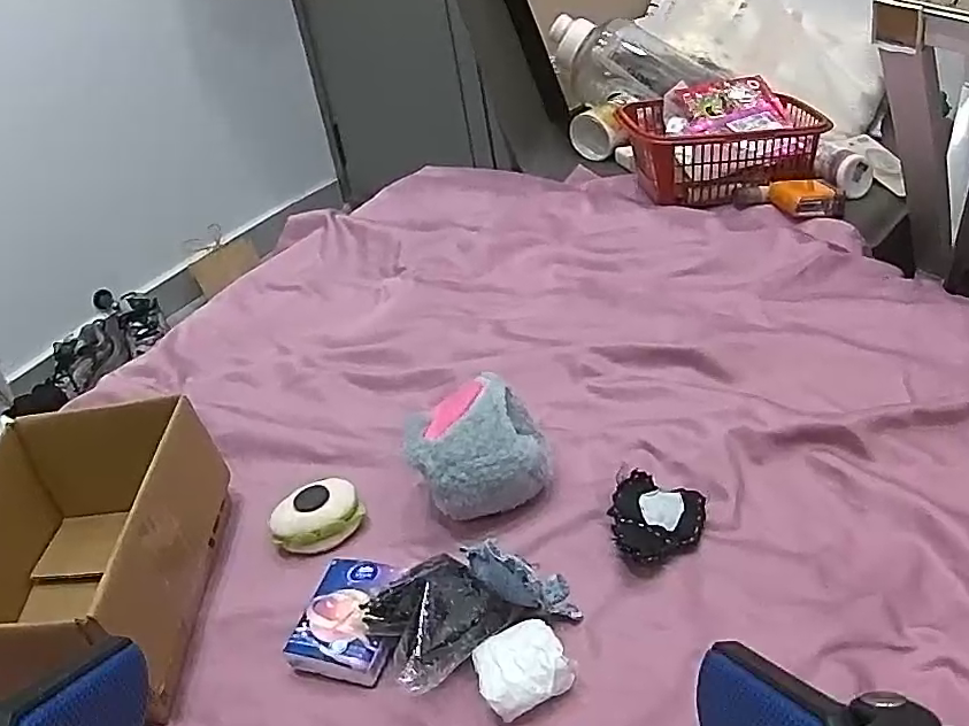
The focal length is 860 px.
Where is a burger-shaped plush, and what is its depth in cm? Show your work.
Location: (322, 514)
Edge pixels: (272, 540), (358, 497)
Size in the image = √((358 - 272)² + (540 - 497)²) = 96 px
Real size ≈ 6.1 cm
Distance from the camera = focal length × real size / size in the image = 860 × 6.1 / 96 = 54.6 cm
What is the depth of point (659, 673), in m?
0.413
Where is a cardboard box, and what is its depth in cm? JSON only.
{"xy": [85, 530], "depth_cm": 60.9}
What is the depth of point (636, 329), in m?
0.648
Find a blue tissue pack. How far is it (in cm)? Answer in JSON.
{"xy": [328, 643], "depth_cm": 45.2}
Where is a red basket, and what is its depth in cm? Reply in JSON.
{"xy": [679, 171], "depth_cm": 79.4}
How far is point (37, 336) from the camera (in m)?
1.616
